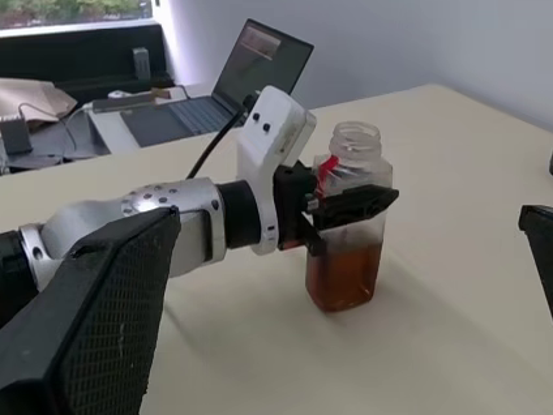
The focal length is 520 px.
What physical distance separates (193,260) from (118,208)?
0.057 m

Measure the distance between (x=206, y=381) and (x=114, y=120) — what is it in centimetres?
67.8

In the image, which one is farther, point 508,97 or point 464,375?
point 508,97

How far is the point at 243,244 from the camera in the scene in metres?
0.350

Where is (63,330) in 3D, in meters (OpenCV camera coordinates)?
(-0.025, 0.014, 0.063)

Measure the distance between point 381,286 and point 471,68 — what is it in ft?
1.566

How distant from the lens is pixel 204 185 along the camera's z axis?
33.4cm

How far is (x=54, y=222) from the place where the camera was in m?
0.304

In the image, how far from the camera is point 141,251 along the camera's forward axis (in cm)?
8.3

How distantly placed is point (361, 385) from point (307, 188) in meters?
0.145

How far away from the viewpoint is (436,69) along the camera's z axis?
2.710ft

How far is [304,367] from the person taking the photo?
386 millimetres

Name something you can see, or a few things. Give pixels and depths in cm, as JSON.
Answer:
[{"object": "amber-brown drink", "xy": [342, 273], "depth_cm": 40.3}]

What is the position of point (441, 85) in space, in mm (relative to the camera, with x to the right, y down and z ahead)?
(274, -202, 828)

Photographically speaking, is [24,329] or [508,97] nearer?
[24,329]

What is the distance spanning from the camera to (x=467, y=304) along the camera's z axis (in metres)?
0.428

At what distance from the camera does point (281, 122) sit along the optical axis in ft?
1.031

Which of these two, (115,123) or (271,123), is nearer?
(271,123)
